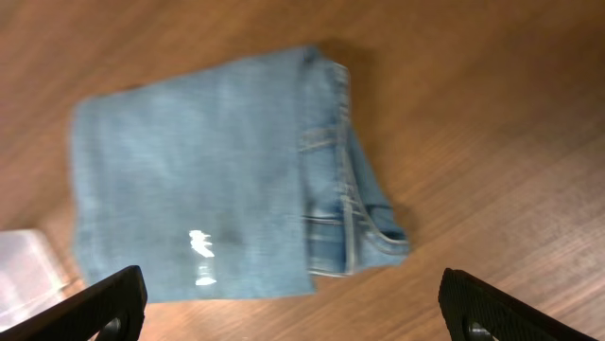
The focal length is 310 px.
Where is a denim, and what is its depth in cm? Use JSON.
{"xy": [217, 152], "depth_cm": 23.2}
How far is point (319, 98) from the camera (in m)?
0.21
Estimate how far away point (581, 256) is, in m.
0.21
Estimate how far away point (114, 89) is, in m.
0.29
